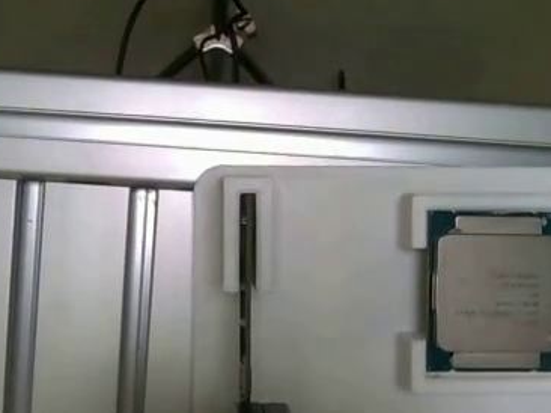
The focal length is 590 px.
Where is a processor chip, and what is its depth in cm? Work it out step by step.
Position in the image: (496, 320)
Edges: (496, 213), (496, 370)
Apparent span = 370 - 213 = 157 px
Physical span ≈ 5.1 cm
Depth = focal length * physical span / apparent span = 590 * 5.1 / 157 = 19.2 cm
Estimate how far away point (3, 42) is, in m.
1.067
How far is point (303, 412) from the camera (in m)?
0.201
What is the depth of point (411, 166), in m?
0.212
